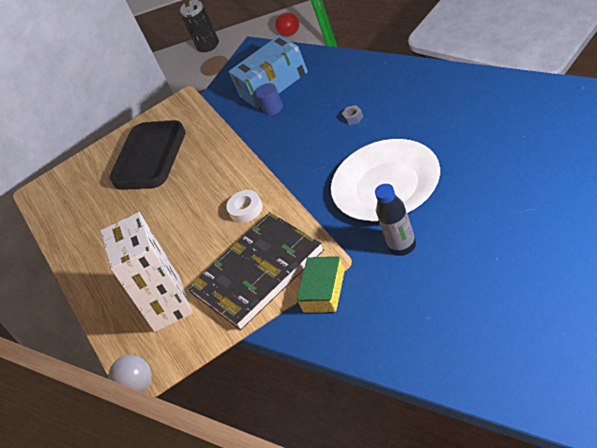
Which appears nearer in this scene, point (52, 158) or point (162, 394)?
point (52, 158)

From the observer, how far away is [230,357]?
2.590 m

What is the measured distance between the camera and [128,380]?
1.473 meters

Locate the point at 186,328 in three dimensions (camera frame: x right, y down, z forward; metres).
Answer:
(-0.185, 0.171, 1.583)

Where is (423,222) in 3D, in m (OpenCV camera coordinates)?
(0.205, -0.002, 1.585)

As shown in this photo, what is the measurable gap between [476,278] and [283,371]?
1118mm

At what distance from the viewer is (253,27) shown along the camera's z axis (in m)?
3.020

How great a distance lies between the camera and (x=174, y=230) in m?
1.746

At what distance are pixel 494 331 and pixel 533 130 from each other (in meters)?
0.417

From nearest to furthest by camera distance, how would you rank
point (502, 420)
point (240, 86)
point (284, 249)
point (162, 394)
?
point (502, 420) → point (284, 249) → point (240, 86) → point (162, 394)

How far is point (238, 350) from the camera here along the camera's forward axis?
8.522 feet

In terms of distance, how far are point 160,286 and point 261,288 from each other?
162mm

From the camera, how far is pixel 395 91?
71.79 inches

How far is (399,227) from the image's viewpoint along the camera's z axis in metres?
1.504

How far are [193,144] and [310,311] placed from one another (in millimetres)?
523

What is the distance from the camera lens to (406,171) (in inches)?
65.70

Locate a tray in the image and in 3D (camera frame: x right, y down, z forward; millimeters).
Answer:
(147, 155), at (-298, -136, 1907)
